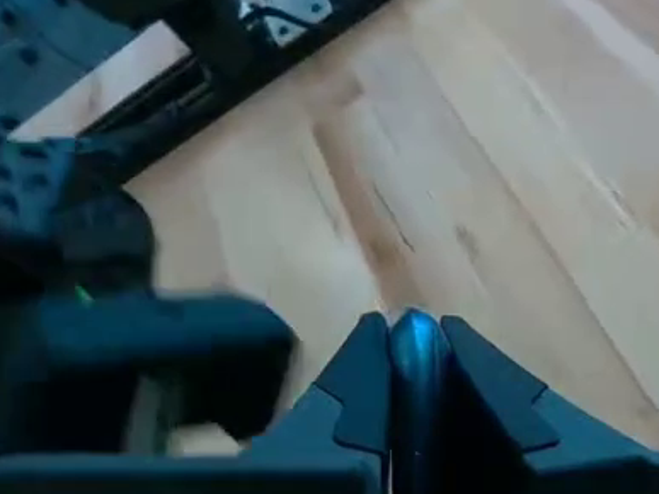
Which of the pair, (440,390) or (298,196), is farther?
(298,196)

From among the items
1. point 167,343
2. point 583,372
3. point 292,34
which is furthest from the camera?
point 292,34

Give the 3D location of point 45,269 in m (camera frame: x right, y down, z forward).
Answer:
(-0.102, 0.008, 0.208)

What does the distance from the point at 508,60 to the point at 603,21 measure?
0.197 ft

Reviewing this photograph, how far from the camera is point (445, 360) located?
0.285 ft

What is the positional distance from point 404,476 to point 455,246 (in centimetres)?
24.0

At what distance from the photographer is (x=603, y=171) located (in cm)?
28.6

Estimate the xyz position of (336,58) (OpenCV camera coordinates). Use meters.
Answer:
(0.006, -0.146, 0.433)

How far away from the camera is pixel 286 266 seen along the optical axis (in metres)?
0.368

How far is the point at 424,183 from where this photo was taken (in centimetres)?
34.1

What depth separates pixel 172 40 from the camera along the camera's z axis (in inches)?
22.22

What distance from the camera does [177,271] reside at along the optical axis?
1.369ft

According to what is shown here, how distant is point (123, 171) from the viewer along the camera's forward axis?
490mm

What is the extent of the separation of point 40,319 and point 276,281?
0.254 m

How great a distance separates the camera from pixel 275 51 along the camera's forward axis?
0.445 meters

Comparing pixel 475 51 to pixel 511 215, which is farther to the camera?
pixel 475 51

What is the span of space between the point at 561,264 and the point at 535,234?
2.3cm

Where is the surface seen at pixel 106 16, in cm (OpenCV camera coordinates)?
(-14.3, -14.9, 36.9)

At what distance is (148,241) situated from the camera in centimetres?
25.6

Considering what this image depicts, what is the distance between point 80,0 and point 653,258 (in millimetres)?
363

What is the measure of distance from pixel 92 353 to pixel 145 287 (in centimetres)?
14.1

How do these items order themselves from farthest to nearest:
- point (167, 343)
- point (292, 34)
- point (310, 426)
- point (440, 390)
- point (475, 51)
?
1. point (292, 34)
2. point (475, 51)
3. point (167, 343)
4. point (440, 390)
5. point (310, 426)
